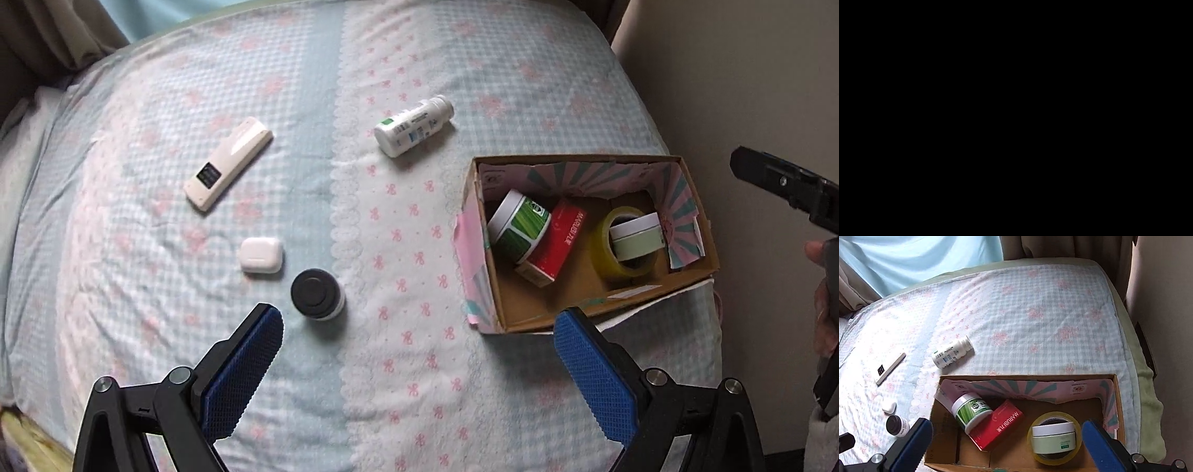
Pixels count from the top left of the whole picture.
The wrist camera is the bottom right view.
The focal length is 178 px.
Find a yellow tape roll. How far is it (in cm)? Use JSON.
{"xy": [1053, 458], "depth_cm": 26.1}
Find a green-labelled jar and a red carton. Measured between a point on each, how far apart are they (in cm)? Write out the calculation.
Green-labelled jar: at (971, 408), depth ≈ 31.2 cm
Red carton: at (998, 425), depth ≈ 31.3 cm
Gap in the image plane ≈ 5.9 cm
Depth gap = 31.3 − 31.2 = 0.1 cm
Distance = √(gap in the image plane² + depth gap²) = √(5.9² + 0.1²) = 5.9 cm
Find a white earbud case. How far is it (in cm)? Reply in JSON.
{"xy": [889, 406], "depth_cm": 42.9}
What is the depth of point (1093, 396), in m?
0.314
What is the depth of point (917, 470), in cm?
34.2
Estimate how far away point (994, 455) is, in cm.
32.4
